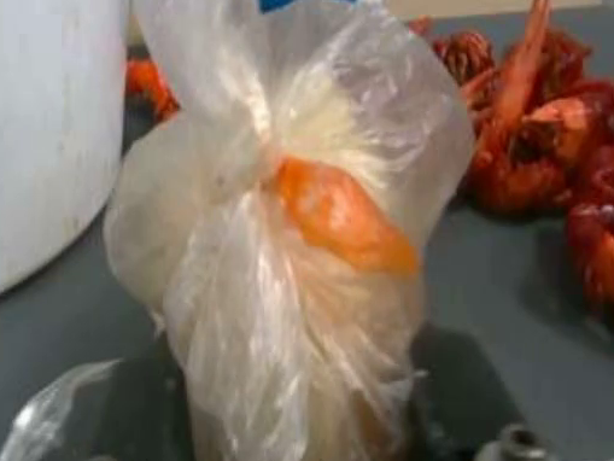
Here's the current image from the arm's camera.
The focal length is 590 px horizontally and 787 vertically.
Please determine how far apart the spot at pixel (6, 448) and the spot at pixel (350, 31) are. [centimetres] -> 10.0cm
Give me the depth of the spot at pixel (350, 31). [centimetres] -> 12.1cm
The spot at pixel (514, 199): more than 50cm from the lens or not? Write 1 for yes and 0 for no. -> 0
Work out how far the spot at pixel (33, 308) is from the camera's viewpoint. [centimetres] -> 16.9cm
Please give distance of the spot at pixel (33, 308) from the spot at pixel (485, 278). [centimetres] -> 14.3cm
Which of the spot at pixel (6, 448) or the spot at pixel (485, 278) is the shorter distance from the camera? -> the spot at pixel (6, 448)
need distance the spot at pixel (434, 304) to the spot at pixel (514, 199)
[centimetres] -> 6.1cm
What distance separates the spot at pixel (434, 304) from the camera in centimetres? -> 18.4cm
